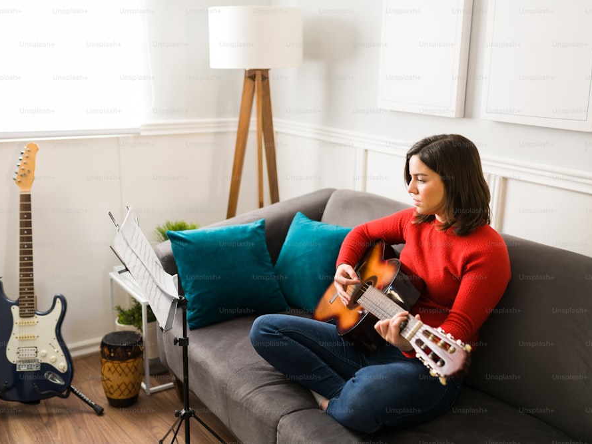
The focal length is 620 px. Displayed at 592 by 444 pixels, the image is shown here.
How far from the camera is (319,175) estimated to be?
10.5 ft

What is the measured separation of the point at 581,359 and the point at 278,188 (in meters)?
1.91

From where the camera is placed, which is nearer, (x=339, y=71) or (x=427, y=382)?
(x=427, y=382)

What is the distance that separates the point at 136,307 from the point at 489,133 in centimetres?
179

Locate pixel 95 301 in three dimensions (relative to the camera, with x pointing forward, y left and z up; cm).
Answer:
(312, 101, -40)

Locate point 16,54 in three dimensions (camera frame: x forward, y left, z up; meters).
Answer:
(2.76, 1.24, 0.74)

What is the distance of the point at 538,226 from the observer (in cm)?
216

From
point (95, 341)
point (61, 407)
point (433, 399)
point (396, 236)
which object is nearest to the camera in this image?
point (433, 399)

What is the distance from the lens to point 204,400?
2.23 m

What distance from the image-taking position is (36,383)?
8.46 feet

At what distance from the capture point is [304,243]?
2.46m

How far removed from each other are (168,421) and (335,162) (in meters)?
1.43

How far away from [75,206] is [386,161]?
1.49 m

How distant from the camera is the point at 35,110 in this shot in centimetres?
285

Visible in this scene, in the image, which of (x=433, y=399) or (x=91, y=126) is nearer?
(x=433, y=399)

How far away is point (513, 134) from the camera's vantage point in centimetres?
220

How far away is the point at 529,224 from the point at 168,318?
1.29 m

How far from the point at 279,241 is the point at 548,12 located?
136 centimetres

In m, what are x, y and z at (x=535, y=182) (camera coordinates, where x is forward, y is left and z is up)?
(2.14, -0.83, 0.14)

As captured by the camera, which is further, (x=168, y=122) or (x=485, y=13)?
(x=168, y=122)

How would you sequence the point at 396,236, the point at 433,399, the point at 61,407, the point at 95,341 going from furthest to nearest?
1. the point at 95,341
2. the point at 61,407
3. the point at 396,236
4. the point at 433,399

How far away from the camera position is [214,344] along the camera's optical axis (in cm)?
223

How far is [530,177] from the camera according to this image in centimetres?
215
